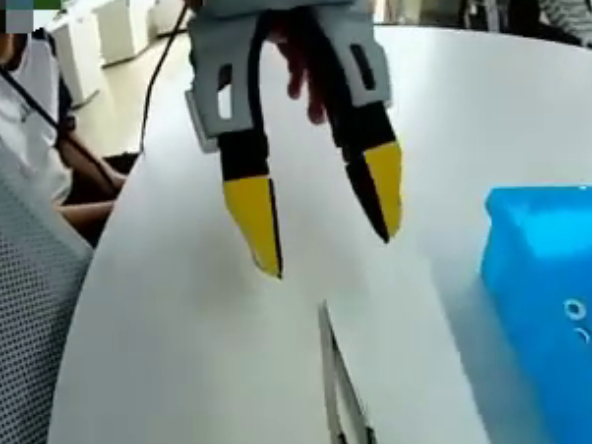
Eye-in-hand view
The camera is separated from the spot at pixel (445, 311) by twenty centimetres.
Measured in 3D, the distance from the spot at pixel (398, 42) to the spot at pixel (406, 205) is forty-four centimetres.
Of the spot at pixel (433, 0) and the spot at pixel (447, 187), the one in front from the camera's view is the spot at pixel (447, 187).
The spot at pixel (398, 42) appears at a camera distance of sixty-one centimetres.
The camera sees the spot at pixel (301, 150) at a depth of thirty-five centimetres.
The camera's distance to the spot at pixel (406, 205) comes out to twenty-eight centimetres.
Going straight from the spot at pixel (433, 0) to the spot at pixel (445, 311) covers two hundred seventy-seven centimetres.
